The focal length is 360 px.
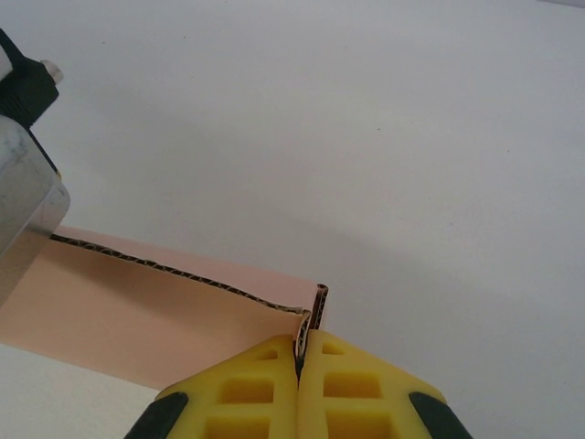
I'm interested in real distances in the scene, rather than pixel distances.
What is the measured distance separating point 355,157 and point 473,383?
0.164 meters

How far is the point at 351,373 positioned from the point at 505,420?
0.158 metres

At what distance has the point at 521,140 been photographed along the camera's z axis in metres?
0.270

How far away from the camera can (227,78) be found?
32.5cm

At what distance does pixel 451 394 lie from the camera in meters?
0.184

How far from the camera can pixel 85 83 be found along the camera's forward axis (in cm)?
33.3

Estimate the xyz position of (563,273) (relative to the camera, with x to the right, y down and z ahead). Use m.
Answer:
(0.164, 0.033, 0.215)

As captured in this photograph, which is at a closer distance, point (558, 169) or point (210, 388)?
point (210, 388)

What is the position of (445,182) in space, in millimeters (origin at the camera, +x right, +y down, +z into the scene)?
(108, -26, 253)

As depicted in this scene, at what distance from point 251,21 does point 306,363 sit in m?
0.384

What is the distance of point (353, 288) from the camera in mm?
216

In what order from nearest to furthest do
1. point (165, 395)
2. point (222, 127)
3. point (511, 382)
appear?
point (165, 395) < point (511, 382) < point (222, 127)

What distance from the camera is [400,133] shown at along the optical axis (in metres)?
0.280

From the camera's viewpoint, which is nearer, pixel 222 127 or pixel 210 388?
pixel 210 388

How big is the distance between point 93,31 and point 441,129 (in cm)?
36.9

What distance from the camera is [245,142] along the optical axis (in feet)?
0.925

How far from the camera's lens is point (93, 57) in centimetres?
35.5

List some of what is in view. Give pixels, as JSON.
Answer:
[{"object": "box", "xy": [137, 311]}]
